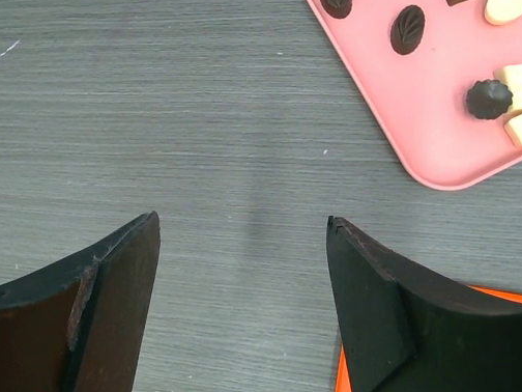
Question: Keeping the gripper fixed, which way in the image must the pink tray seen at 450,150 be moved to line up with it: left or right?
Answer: left

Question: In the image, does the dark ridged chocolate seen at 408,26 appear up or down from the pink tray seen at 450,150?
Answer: up

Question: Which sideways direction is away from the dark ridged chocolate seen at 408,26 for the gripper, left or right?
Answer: left

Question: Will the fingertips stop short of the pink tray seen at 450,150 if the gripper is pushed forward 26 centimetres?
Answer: no

